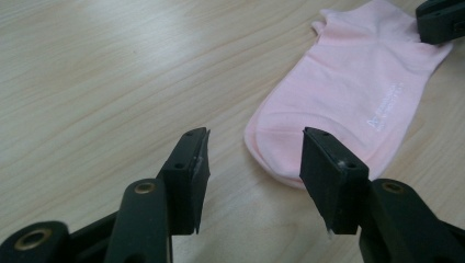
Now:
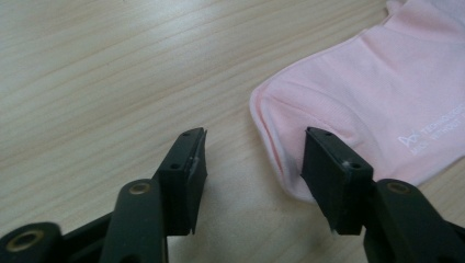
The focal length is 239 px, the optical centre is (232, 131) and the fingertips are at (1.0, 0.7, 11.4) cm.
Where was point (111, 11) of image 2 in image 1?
[123, 62]
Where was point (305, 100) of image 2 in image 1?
[289, 122]
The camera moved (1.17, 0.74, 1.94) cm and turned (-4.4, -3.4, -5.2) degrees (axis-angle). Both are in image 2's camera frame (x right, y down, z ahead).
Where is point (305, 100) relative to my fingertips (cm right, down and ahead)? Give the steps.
In image 1: (289, 122)
Lens distortion: small
Corrected for the turn = (289, 122) rotated by (4.4, 3.4, 5.2) degrees = (306, 109)
Disparity in y = 109 − 100 = 9 px, too small to triangulate
Depth ≈ 10.8 cm
Right of the camera = (x − centre x) × depth ÷ focal length = (305 − 232) × 10.8 ÷ 239 = 3.3 cm
Down from the camera = (y − centre y) × depth ÷ focal length = (100 − 131) × 10.8 ÷ 239 = -1.4 cm
From the fingertips = (right, down, depth) − fingertips = (3.3, -1.4, 10.8) − (1.0, 0.7, 11.4) = (2.3, -2.1, -0.6) cm
Between the fingers? no
